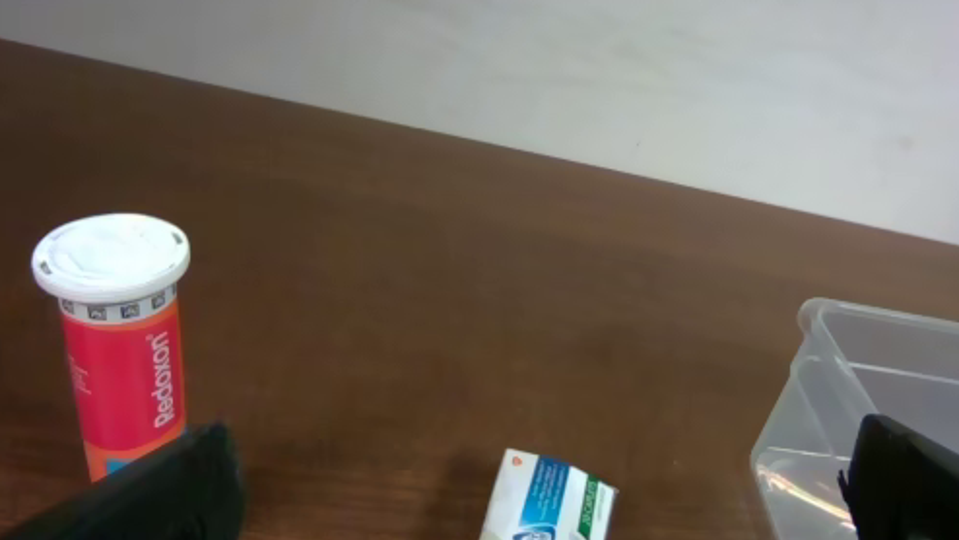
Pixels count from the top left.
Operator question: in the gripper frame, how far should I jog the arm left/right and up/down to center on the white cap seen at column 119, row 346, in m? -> left 0.112 m, down 0.027 m
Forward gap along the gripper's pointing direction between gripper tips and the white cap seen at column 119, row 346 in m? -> 0.062 m
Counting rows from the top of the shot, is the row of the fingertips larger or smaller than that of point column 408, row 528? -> smaller
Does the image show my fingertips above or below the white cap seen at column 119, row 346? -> below
